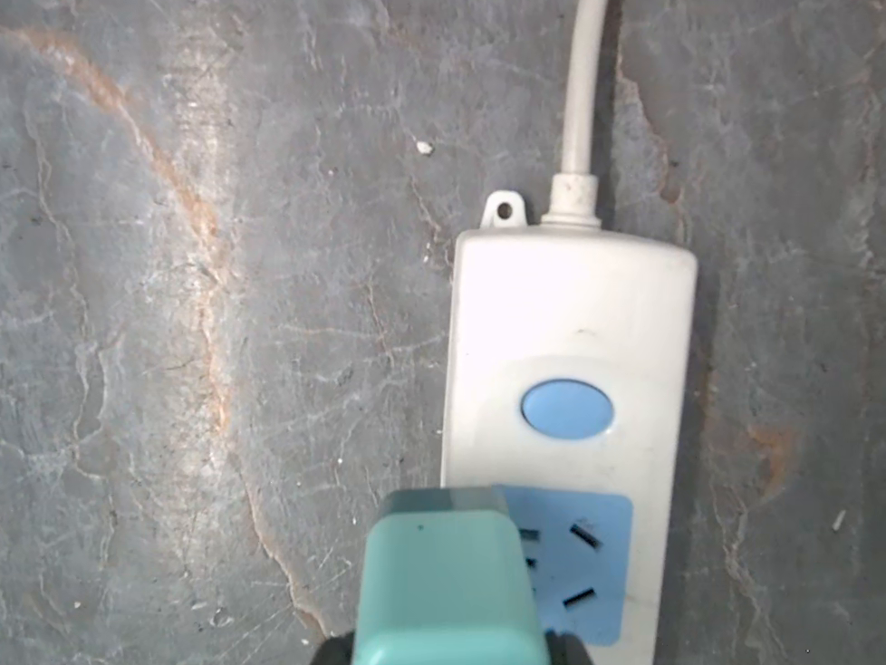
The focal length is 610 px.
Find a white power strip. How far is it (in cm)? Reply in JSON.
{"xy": [571, 303], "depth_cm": 13.0}
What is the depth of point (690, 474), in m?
0.163
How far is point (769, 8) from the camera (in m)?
0.148
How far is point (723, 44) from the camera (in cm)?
15.0
